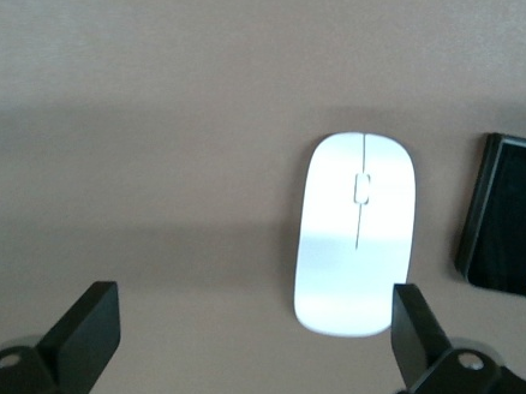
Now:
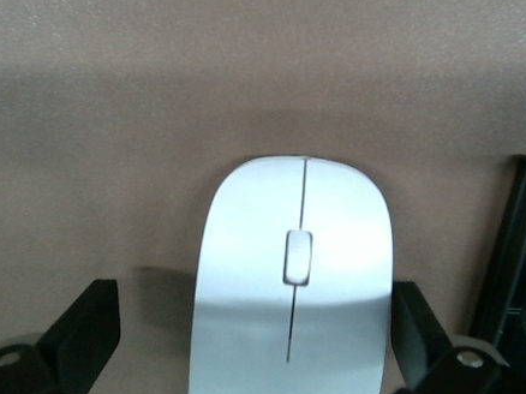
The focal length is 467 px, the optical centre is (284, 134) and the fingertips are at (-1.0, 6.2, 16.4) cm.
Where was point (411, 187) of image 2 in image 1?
[423, 152]
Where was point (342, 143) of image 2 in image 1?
[383, 126]
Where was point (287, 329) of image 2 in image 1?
[356, 231]
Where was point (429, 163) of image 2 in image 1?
[434, 138]
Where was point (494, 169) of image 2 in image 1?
[472, 142]
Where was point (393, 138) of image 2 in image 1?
[413, 123]
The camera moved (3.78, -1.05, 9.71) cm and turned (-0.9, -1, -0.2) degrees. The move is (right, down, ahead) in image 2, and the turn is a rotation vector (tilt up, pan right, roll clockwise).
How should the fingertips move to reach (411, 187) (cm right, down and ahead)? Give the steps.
In image 1: (423, 152)
Lens distortion: small
With the camera's turn undone = (423, 152) rotated by (0.9, 1, 0.2) degrees = (432, 145)
Disparity in y = 145 − 187 = -42 px
Pixels from centre = 145 − 134 = 11 px
Depth = (focal length × move down − pixels from centre × move ahead) / disparity = (467 × (-1.05) − 11 × 9.71) / (-42) = (-490.35 − 106.81) / (-42) = -597.16 / (-42) = 14.2 cm
Right of the camera = (x − centre x) × depth / focal length = (411 − 284) × 14.2 / 467 = 3.9 cm
Down from the camera = (y − centre y) × depth / focal length = (187 − 134) × 14.2 / 467 = 1.6 cm
Offset = (right, down, depth) − fingertips = (3.9, 1.6, 14.2) − (-1.0, 6.2, 16.4) = (4.9, -4.6, -2.2) cm
Would the fingertips close on that exact spot? no
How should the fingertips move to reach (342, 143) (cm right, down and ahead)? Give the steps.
In image 1: (383, 126)
Lens distortion: small
With the camera's turn undone = (383, 126) rotated by (0.9, 1, 0.2) degrees = (392, 119)
Disparity in x = 392 − 342 = 50 px
Pixels from centre = 392 − 284 = 108 px
Depth = (focal length × move right − pixels from centre × move ahead) / disparity = (467 × 3.78 − 108 × 9.71) / 50 = (1765.26 − 1048.68) / 50 = 716.58 / 50 = 14.3 cm
Right of the camera = (x − centre x) × depth / focal length = (342 − 284) × 14.3 / 467 = 1.8 cm
Down from the camera = (y − centre y) × depth / focal length = (143 − 134) × 14.3 / 467 = 0.3 cm
Offset = (right, down, depth) − fingertips = (1.8, 0.3, 14.3) − (-1.0, 6.2, 16.4) = (2.8, -5.9, -2.1) cm
Would the fingertips close on that exact spot? no
